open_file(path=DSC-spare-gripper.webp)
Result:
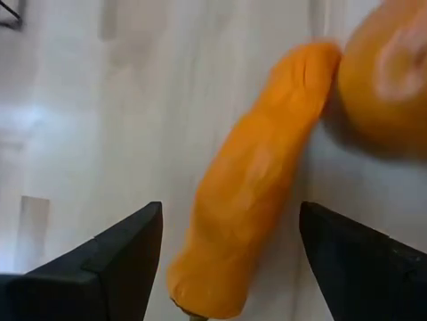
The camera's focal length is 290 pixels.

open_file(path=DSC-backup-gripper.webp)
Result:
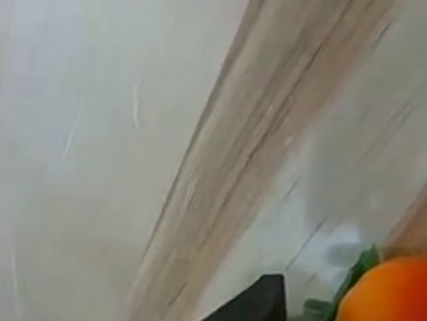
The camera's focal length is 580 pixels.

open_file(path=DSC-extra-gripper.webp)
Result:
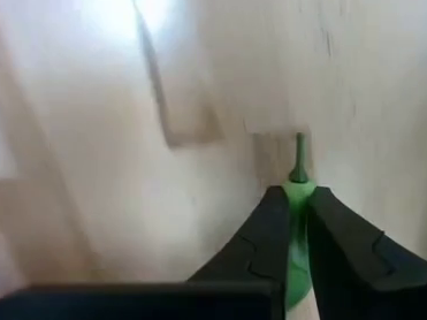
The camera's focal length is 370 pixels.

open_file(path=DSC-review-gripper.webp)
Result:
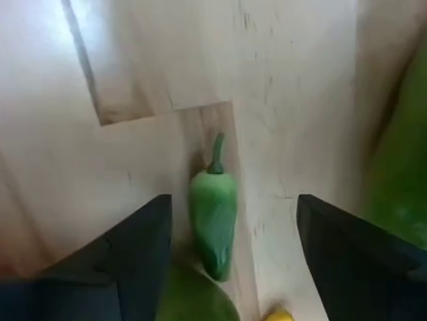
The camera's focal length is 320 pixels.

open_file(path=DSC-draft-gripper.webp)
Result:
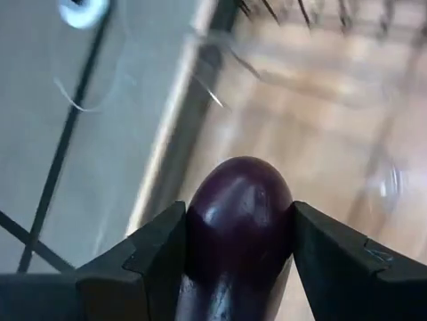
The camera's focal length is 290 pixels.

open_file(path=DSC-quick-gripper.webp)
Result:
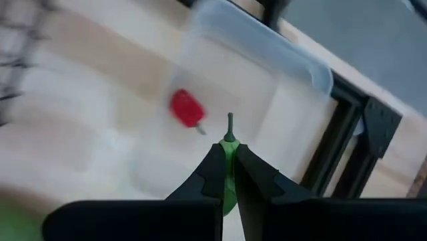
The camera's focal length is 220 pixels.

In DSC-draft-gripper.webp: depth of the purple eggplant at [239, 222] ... 0.10 meters
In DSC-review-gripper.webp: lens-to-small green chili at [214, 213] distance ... 0.11 meters
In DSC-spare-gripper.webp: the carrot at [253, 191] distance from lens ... 0.10 meters
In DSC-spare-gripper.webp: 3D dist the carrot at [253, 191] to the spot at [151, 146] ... 0.07 meters
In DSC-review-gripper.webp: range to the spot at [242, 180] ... 0.12 meters
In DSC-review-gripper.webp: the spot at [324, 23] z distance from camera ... 0.10 meters
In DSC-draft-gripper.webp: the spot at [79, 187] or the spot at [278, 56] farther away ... the spot at [79, 187]
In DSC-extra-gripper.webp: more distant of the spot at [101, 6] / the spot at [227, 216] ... the spot at [227, 216]
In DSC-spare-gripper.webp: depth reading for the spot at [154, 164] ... 0.15 meters
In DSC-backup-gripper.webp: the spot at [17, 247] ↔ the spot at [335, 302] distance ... 0.08 meters
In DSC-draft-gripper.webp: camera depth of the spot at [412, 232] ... 0.19 meters
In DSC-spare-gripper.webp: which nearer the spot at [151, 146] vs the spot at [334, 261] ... the spot at [334, 261]
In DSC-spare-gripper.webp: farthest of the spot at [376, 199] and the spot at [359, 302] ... the spot at [376, 199]
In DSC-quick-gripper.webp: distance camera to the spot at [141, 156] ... 0.21 meters
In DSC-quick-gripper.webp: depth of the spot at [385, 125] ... 0.26 meters
